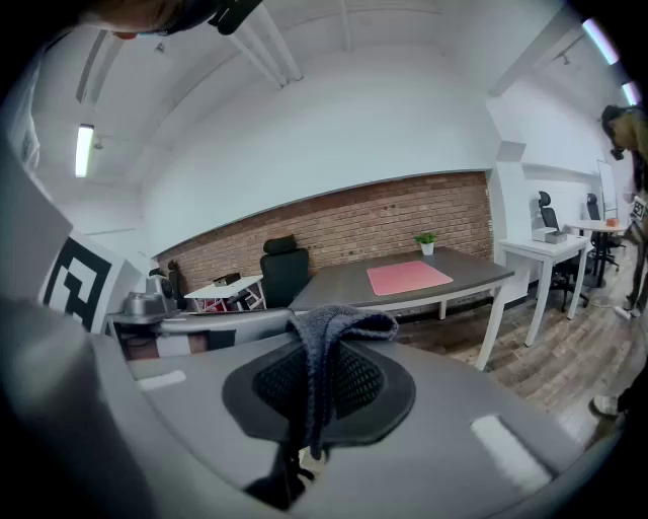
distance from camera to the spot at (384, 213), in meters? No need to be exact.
Approximately 1.31 meters.
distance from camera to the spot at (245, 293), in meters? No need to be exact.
Approximately 1.21 meters.
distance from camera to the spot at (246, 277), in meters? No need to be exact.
Approximately 1.71 meters.
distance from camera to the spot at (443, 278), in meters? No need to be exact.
Approximately 0.66 meters.
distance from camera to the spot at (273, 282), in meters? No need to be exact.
Approximately 1.41 meters.
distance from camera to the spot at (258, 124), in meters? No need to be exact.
Approximately 1.24 meters.
